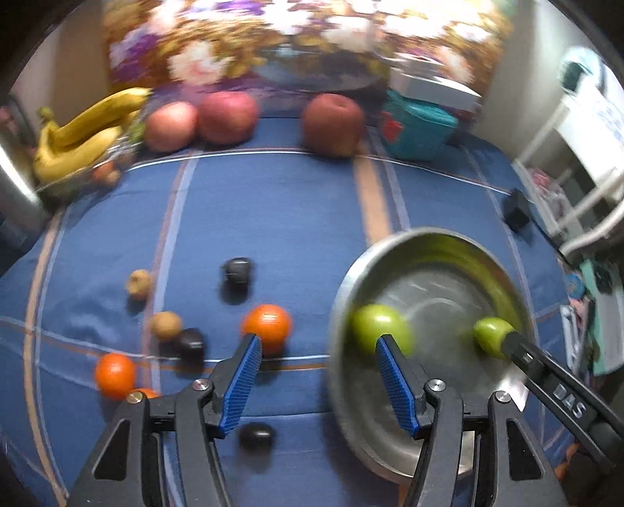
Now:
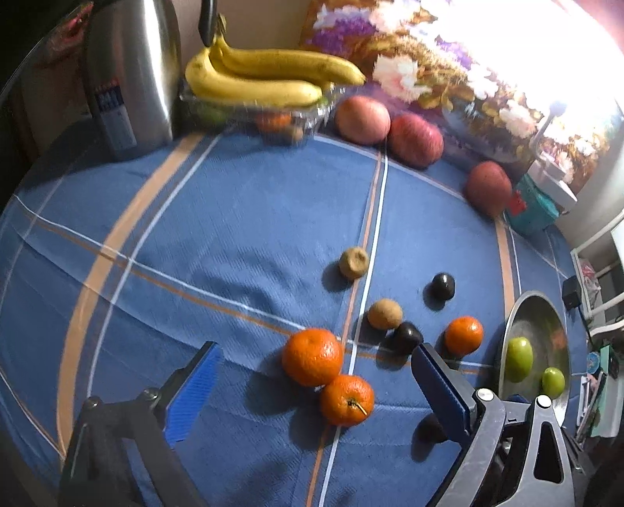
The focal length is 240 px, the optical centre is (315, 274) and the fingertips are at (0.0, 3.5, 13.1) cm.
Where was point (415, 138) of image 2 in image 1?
[213, 118]
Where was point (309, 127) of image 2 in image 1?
[119, 164]
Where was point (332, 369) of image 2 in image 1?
[118, 384]
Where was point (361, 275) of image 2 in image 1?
[145, 293]
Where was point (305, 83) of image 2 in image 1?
[106, 129]
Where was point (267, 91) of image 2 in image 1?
[79, 156]
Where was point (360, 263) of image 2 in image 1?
[135, 285]
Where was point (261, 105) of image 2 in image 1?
[79, 170]
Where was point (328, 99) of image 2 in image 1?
[130, 130]
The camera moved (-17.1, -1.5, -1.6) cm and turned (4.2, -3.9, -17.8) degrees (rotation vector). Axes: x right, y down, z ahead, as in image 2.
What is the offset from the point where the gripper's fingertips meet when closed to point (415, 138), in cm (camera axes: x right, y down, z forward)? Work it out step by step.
Match in image 1: (213, 118)
Lens distortion: too large to triangulate
Estimated depth ≈ 24.9 cm
Right of the camera ≈ 12.7 cm
Down from the camera ≈ -17.2 cm
From the fingertips = (right, down, depth) - fingertips = (12.7, -17.2, 24.9) - (0.0, 3.5, 13.1) = (12.7, -20.7, 11.8) cm
Is that point where the fingertips would close? no
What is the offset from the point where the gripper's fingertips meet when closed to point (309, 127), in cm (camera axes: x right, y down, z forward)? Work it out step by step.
Match in image 1: (119, 164)
Lens distortion: too large to triangulate
Estimated depth ≈ 23.5 cm
Right of the camera ≈ -0.7 cm
Down from the camera ≈ -16.7 cm
From the fingertips = (right, down, depth) - fingertips = (-0.7, -16.7, 23.5) - (0.0, 3.5, 13.1) = (-0.7, -20.2, 10.4) cm
Is that point where the fingertips would close? no
